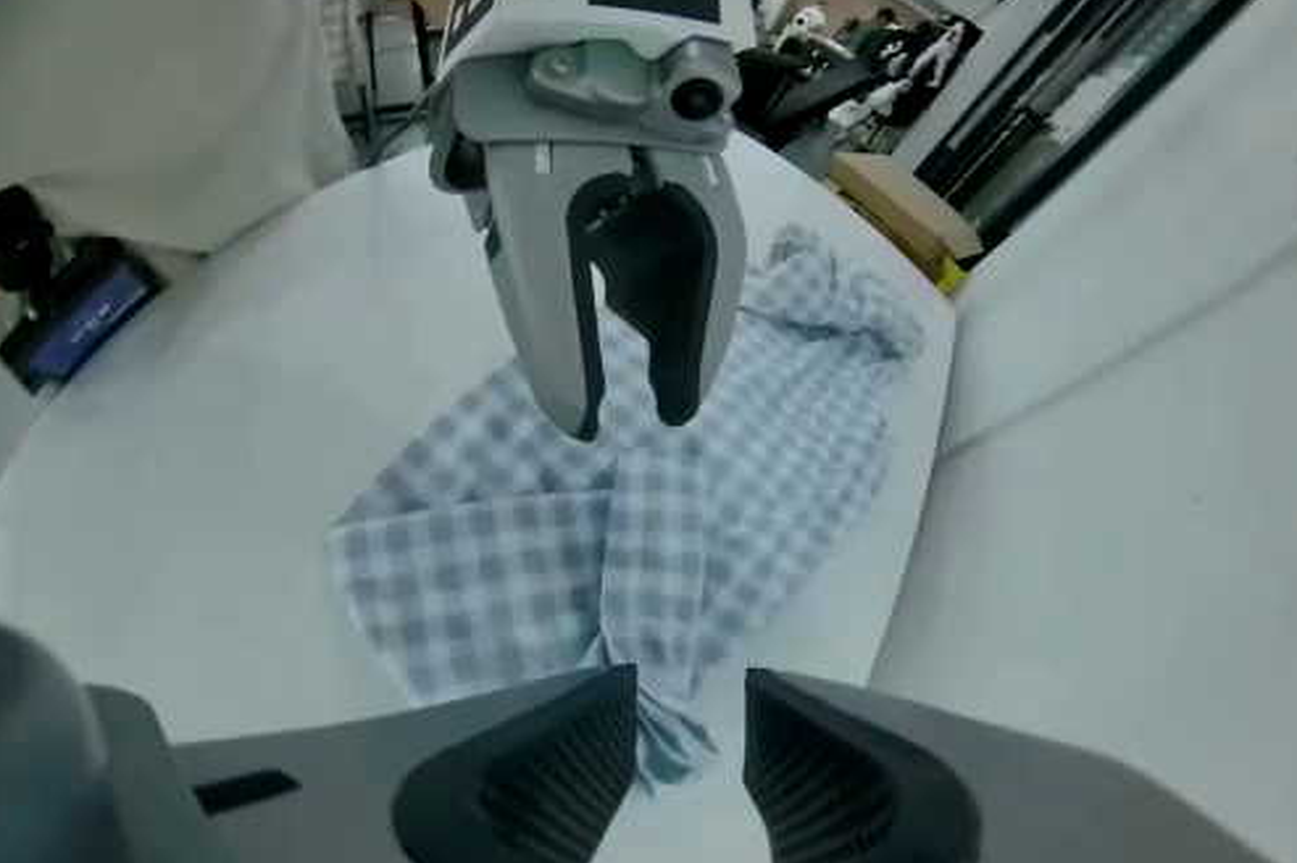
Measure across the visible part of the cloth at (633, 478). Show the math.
True size ~ 23.4 cm
Edges: (481, 385), (801, 582)
Apparent size = sqrt((801 - 481)**2 + (582 - 385)**2) = 376 px
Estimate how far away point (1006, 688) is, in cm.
21.8
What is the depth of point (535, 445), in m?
0.219
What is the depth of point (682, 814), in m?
0.182
